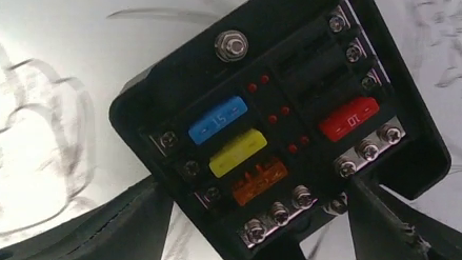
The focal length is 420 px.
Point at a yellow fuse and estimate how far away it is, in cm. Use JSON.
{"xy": [252, 142], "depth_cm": 12.9}
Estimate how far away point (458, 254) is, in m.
0.08
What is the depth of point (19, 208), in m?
0.15
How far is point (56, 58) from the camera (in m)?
0.14
